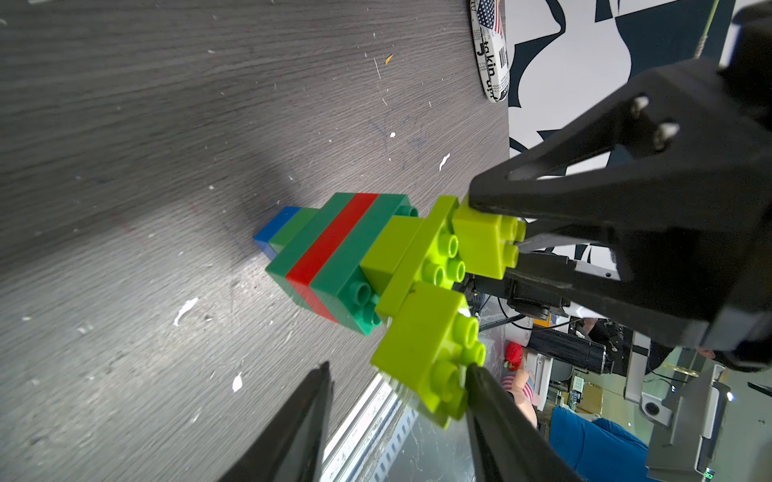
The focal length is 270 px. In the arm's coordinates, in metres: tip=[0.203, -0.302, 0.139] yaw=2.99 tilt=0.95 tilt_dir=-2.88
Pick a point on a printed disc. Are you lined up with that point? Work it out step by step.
Printed disc: pixel (491, 50)
Going straight down, the gripper lands at: (238, 300)
Gap right in the image ≈ 0.338 m
Gap up in the image ≈ 0.246 m
Image right, in the arm's axes = (cos(yaw), sin(yaw)) = (cos(2.99), sin(2.99)) = (-0.989, 0.151)
Image up, in the arm's axes = (-sin(yaw), cos(yaw)) = (-0.151, -0.989)
Move = gap right * image right + gap up * image up = 0.338 * (-0.989, 0.151) + 0.246 * (-0.151, -0.989) = (-0.371, -0.192) m
New position = tip + move = (0.203, -0.302) + (-0.371, -0.192) = (-0.168, -0.494) m
Length of the move = sqrt((-0.371)^2 + (-0.192)^2) = 0.418 m
Lined up (within 0.02 m)? 0.418 >= 0.02, so no
